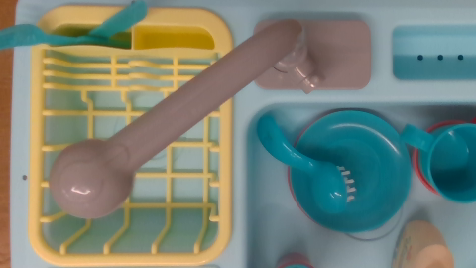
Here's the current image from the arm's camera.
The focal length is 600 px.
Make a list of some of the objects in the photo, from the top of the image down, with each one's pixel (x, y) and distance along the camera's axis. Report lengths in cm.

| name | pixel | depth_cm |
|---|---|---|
| teal plate | [375, 155] | 49.4 |
| gray toy faucet | [90, 178] | 23.9 |
| yellow dish rack | [178, 211] | 49.0 |

